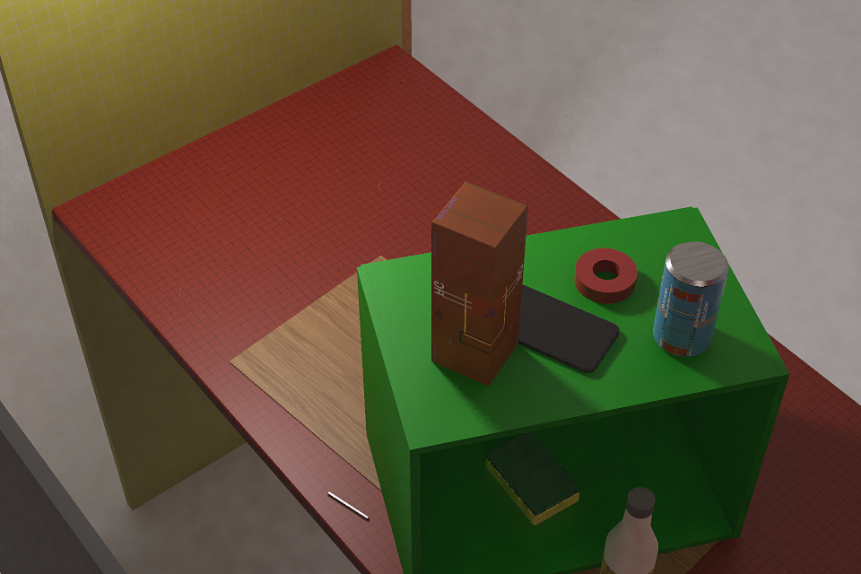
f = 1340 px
Which lies at a shorter distance from the camera: the can at <690, 299> or the point at <499, 456>?
A: the can at <690, 299>
B: the point at <499, 456>
A
What depth would a depth sensor at the camera report for the bottle at <632, 538>?
A: 2 feet
B: 19 feet
C: 10 feet
D: 5 feet
D
Is the phone at <564, 331> more in the foreground than the point at <345, 107>?
A: Yes
B: No
A
What is the direct line distance between the bottle at <632, 538> and the can at <690, 299>?
A: 2 feet
B: 1 foot
B
What's the range from the camera to the point at <532, 352>?
A: 5 feet
B: 8 feet
A
Report the depth value at the point at <543, 148>.
A: 20 feet
B: 11 feet
B
At what distance from the camera does the point at <421, 370> appear?
A: 5 feet
B: 10 feet
A
